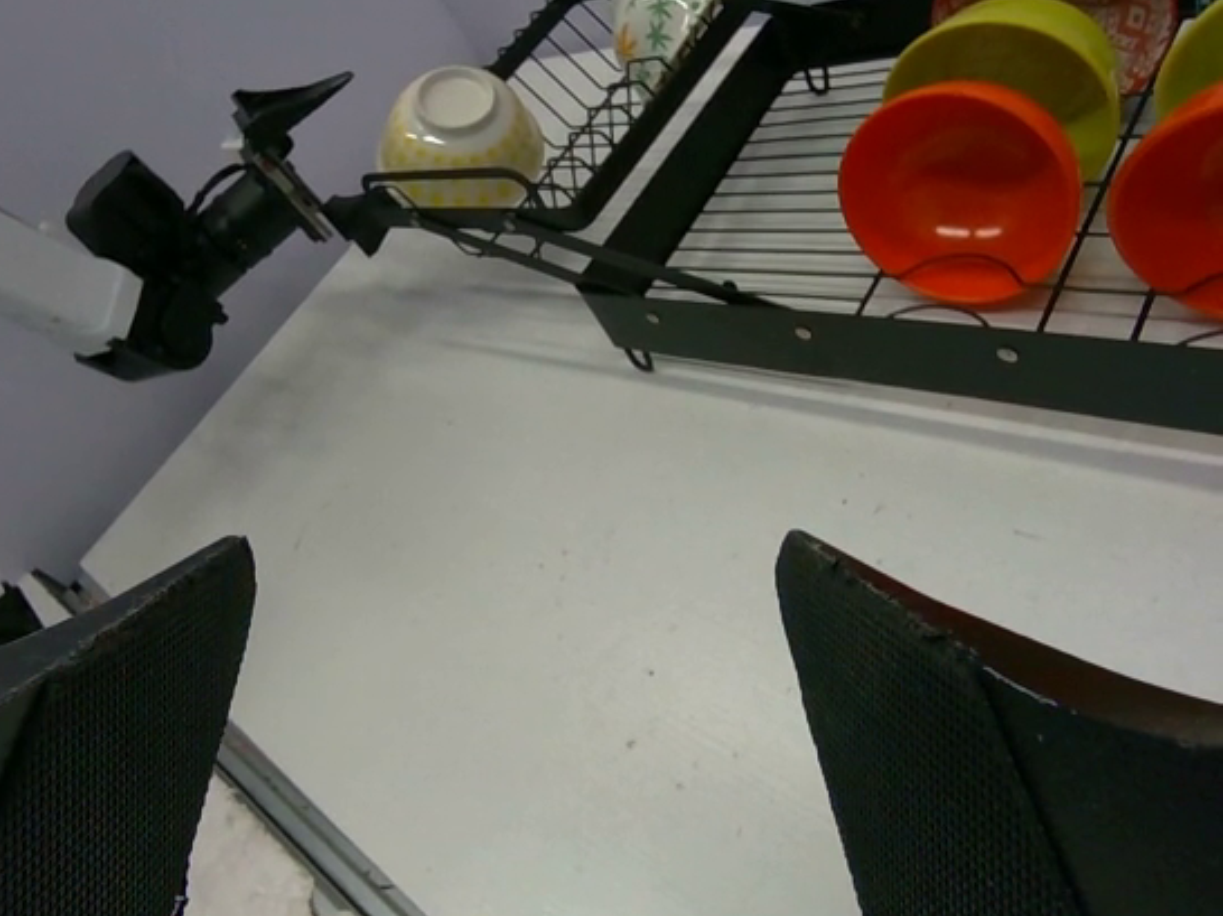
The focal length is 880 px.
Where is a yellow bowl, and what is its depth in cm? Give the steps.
Pixel: (1031, 43)
Endpoints: (928, 32), (1117, 107)
Size in the image = sqrt((1117 - 928)**2 + (107 - 32)**2) = 203 px
Physical size ~ 9.2 cm
Depth = focal length * physical size / size in the image = 880 * 9.2 / 203 = 39.9 cm
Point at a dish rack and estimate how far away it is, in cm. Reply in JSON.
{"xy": [717, 254], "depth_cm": 58.7}
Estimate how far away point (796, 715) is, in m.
0.372
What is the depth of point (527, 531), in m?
0.523
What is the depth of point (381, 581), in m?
0.562
